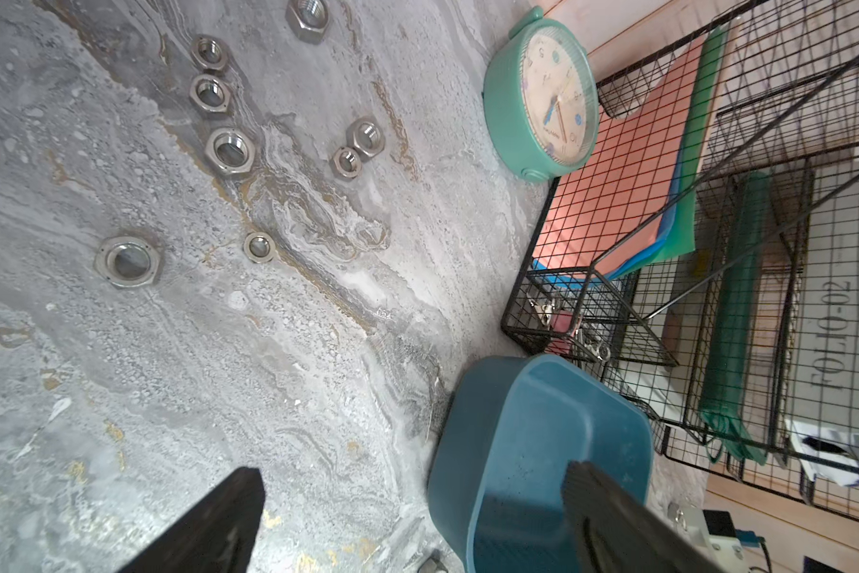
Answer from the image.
Along the horizontal axis, does the gripper sit right of the small silver nut @ column 229, row 146?
Answer: Yes
Could you work out how the shiny nut @ column 210, row 92 must move to reach the small silver nut @ column 229, row 146, in terms of the camera's left/right, up/down and forward/back? In metres, please. Use signs: + is left and down and forward.
Answer: (-0.008, +0.026, +0.005)
